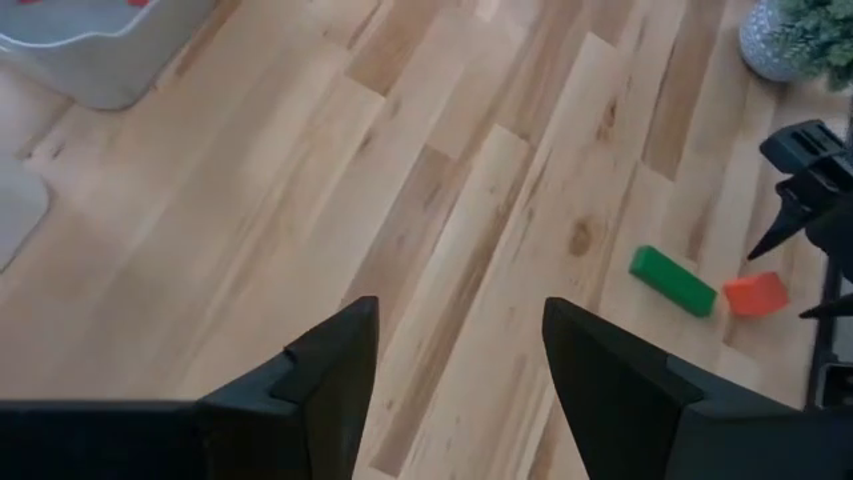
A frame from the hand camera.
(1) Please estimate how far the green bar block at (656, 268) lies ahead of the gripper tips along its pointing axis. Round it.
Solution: 0.23 metres or so.
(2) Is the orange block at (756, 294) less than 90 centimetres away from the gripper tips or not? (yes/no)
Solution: yes
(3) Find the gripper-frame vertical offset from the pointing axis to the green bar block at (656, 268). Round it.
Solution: You'd move 0.09 metres down.
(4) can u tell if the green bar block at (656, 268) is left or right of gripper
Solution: Right, judging by the image.
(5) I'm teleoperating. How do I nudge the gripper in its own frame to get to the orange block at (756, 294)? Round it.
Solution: Go 0.26 metres right, 0.11 metres down and 0.23 metres forward.
